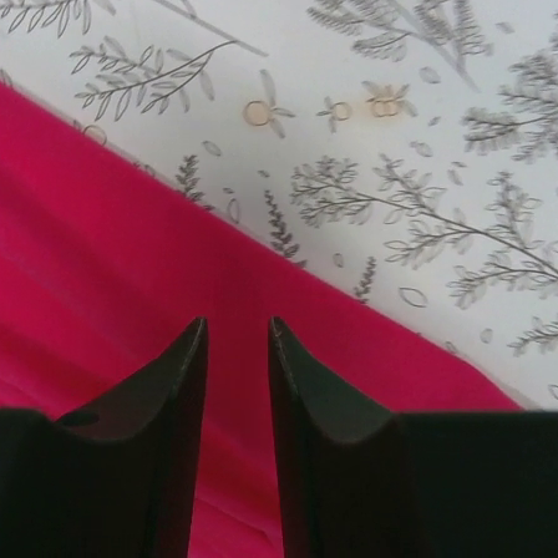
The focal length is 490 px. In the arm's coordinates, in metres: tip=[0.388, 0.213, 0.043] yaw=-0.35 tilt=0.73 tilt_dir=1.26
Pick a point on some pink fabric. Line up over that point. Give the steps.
Pink fabric: at (20, 268)
Where the gripper would land: (239, 310)
Gap right in the picture ≈ -0.078 m
Gap up in the picture ≈ 0.014 m
Picture right, in the arm's axes = (cos(yaw), sin(yaw)) = (cos(-0.35), sin(-0.35)) = (0.939, -0.343)
Picture up, in the arm's axes = (-sin(yaw), cos(yaw)) = (0.343, 0.939)
Move = gap right × picture right + gap up × picture up = -0.078 × (0.939, -0.343) + 0.014 × (0.343, 0.939) = (-0.068, 0.040) m
New position = tip + move = (0.388, 0.213) + (-0.068, 0.040) = (0.320, 0.253) m
Distance to move = √((-0.068)² + 0.040²) = 0.079 m
Lined up already (within 0.02 m)? 0.079 ≥ 0.02, so no
